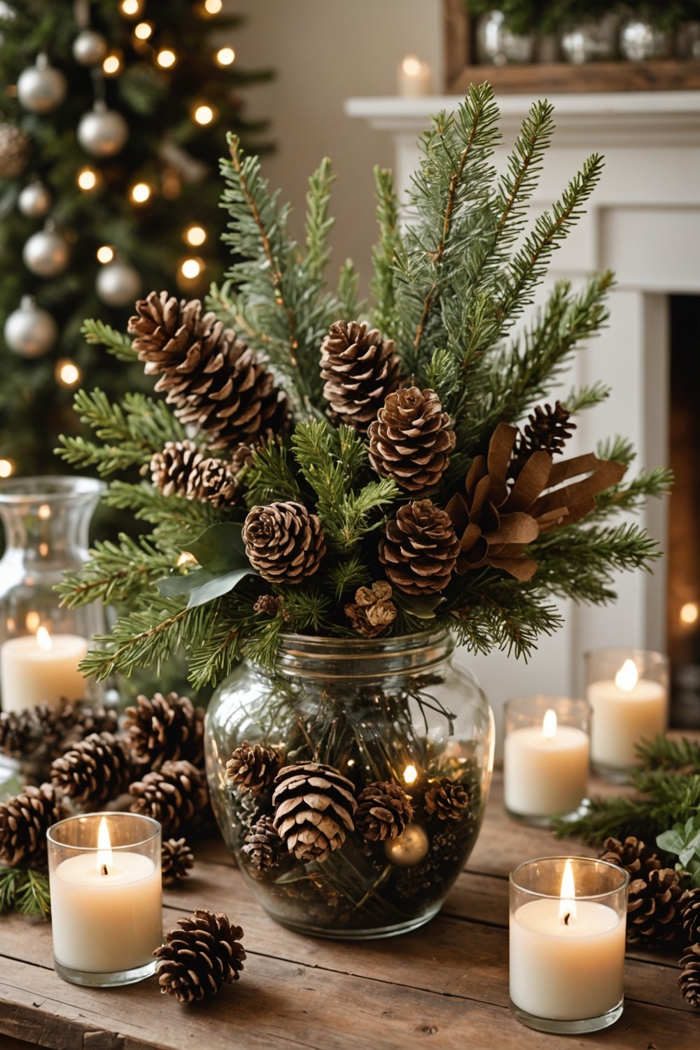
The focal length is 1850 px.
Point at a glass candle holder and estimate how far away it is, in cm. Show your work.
Position in the image: (105, 897)
Opposite edges: (105, 813), (105, 985)
Apparent span = 985 - 813 = 172 px
Physical span ≈ 10.5 cm
Distance = focal length · physical span / apparent span = 1850 · 10.5 / 172 = 112.9 cm
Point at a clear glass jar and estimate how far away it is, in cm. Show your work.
Position in the image: (365, 747)
Opposite edges: (355, 640), (363, 936)
Apparent span = √((363 - 355)² + (936 - 640)²) = 296 px
Physical span ≈ 18.6 cm
Distance = focal length · physical span / apparent span = 1850 · 18.6 / 296 = 116.2 cm
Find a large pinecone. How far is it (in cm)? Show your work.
Position in the image: (206, 372)
Opposite edges: (138, 300), (269, 435)
Apparent span = √((269 - 138)² + (435 - 300)²) = 188 px
Physical span ≈ 11.9 cm
Distance = focal length · physical span / apparent span = 1850 · 11.9 / 188 = 117.1 cm
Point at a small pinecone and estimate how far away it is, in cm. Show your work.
Position in the image: (357, 372)
Opposite edges: (355, 321), (361, 432)
Apparent span = √((361 - 355)² + (432 - 321)²) = 111 px
Physical span ≈ 6.8 cm
Distance = focal length · physical span / apparent span = 1850 · 6.8 / 111 = 113.3 cm
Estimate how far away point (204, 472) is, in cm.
118.3
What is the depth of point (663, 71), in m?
1.91
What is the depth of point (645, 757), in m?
1.42
